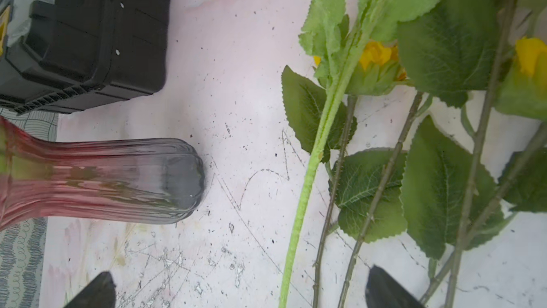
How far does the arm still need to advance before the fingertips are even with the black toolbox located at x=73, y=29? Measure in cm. Around 28.2 cm to go.
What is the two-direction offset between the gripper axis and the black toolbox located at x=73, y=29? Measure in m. The gripper should go 0.200 m left and 0.040 m up.
